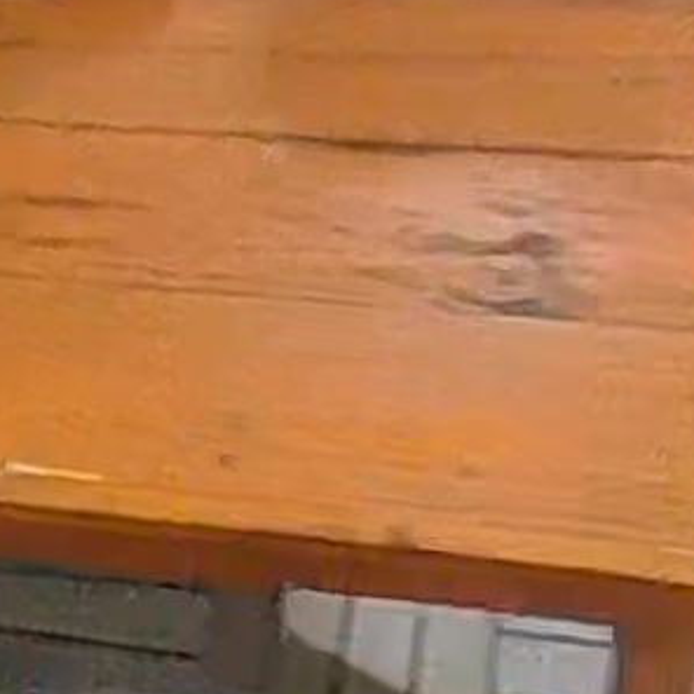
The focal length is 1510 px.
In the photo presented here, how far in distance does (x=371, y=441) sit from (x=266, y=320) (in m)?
0.126

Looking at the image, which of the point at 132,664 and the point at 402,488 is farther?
the point at 132,664

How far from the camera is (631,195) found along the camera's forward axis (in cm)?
102.3

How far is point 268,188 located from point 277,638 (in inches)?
27.48

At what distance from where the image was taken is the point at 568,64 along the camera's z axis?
3.692ft

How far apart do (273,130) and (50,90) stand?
0.575ft

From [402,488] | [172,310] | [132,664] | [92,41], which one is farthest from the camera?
[132,664]

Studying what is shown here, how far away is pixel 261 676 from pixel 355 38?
757mm

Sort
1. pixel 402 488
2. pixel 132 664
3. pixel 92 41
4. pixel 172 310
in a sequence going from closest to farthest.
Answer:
1. pixel 402 488
2. pixel 172 310
3. pixel 92 41
4. pixel 132 664

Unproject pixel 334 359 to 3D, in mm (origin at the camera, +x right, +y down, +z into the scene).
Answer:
(-9, 8, 965)

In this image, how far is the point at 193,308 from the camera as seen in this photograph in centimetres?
100.4

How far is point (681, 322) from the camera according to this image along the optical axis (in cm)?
96.7

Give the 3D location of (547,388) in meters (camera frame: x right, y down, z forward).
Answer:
(0.122, 0.024, 0.945)

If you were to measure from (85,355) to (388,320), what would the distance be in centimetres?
19.8

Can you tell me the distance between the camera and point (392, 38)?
3.653ft

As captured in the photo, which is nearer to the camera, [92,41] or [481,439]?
[481,439]

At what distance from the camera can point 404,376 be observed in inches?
37.43

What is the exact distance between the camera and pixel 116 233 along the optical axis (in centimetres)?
104.2

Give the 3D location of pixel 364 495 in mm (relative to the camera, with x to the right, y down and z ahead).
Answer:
(10, 87, 900)

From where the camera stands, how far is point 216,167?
1.067 m

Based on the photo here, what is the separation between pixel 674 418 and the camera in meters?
0.931

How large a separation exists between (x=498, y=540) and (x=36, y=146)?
1.480ft
